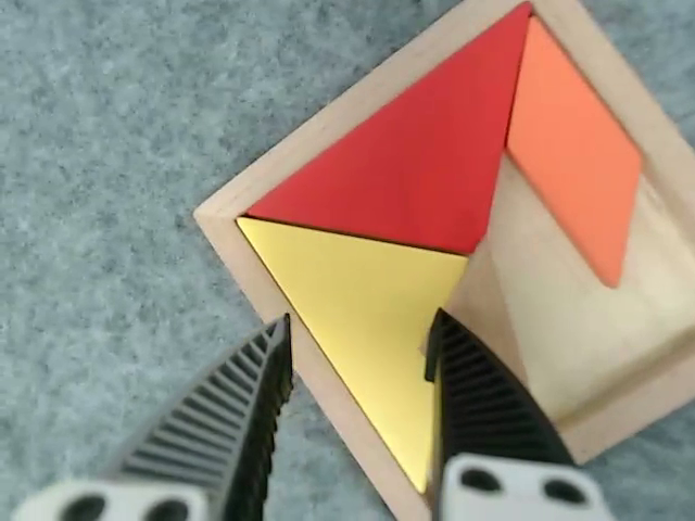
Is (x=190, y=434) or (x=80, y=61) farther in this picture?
(x=80, y=61)

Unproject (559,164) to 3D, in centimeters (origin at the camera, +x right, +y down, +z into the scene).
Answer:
(6.0, -2.7, 13.7)

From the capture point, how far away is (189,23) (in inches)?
6.30

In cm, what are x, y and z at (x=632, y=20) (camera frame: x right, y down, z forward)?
(8.2, -6.9, 14.0)

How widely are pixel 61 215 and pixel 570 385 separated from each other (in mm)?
173

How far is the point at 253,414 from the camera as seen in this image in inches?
3.61

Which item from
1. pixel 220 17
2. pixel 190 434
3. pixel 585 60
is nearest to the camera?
pixel 190 434

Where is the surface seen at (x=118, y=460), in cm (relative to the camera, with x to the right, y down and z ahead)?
(-3.7, 3.2, 7.9)

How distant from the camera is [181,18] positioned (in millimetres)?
160

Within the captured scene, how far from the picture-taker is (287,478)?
159 mm

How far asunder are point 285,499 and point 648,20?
0.181m

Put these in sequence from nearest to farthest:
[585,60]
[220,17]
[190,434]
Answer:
[190,434]
[585,60]
[220,17]

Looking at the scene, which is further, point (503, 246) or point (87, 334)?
point (87, 334)

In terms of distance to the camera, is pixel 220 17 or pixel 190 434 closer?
pixel 190 434

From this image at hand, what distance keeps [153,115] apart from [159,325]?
7.0cm

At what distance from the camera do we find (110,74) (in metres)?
0.165

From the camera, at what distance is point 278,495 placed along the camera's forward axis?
160 mm

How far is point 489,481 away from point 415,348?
0.069 meters

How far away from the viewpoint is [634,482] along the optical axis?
0.470 ft

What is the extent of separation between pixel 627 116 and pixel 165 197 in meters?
0.142

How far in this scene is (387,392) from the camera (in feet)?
0.481

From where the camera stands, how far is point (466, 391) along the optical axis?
3.84 inches

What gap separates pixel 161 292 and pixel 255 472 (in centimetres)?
9.1
